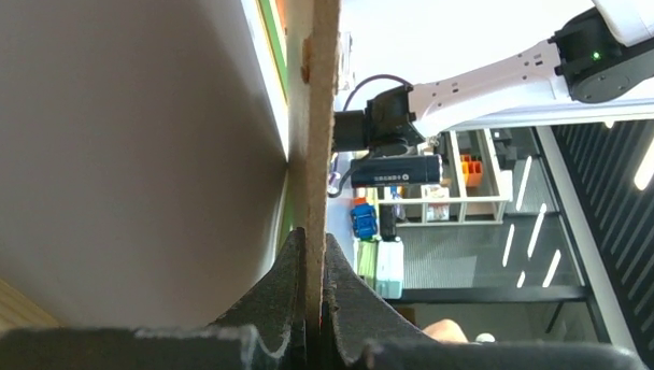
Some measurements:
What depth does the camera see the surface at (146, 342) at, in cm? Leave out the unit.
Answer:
3.4
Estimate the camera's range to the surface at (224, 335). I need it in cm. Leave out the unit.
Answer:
3.4
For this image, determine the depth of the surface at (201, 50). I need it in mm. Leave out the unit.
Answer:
284
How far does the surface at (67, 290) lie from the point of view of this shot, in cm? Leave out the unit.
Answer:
15.9
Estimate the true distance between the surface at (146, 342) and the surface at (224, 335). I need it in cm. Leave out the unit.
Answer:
0.6
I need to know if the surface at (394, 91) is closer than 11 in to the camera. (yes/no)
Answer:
no
